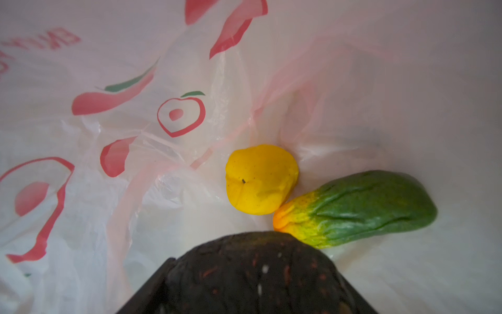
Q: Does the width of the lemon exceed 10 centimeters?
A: nope
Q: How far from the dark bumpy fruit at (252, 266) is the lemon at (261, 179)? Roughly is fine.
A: 11 centimeters
